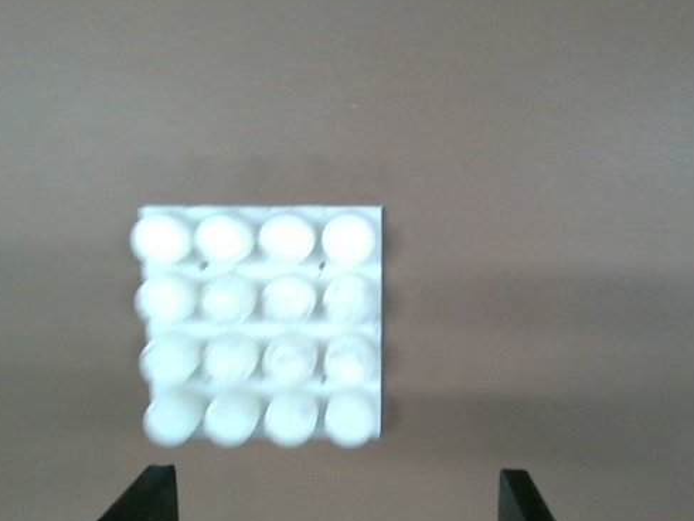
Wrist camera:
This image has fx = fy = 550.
The point at (676, 74) is less than 0.1 meters from camera, true? (yes/no)
=> No.
Measure the straight-line distance from the point at (676, 74) to the point at (126, 358). In m, please.
=> 0.333 meters.
At what distance from the camera does the point at (681, 371) appear (m)?
=> 0.291 meters.
How far is the point at (560, 486) from me, looking through this camera (m)?
=> 0.303 meters.
Camera distance of the point at (506, 418) (m)?
=> 0.301 meters.
